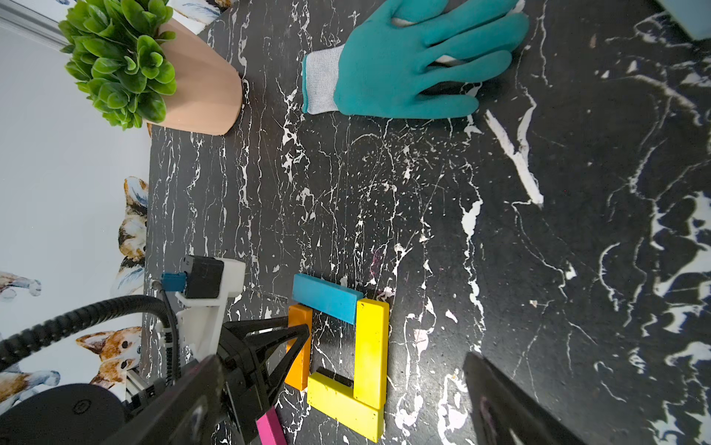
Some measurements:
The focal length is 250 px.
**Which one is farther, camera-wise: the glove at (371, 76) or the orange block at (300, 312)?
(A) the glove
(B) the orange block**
(B) the orange block

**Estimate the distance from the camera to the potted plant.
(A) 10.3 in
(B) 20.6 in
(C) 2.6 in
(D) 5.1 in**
(A) 10.3 in

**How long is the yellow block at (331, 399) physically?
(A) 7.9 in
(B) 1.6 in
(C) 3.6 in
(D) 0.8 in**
(C) 3.6 in

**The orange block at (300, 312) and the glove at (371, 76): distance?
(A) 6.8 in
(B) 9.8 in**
(B) 9.8 in

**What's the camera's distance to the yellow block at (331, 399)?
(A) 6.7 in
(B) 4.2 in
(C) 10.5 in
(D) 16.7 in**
(C) 10.5 in

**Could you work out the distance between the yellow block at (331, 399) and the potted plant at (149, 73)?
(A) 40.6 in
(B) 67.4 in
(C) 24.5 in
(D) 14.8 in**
(D) 14.8 in

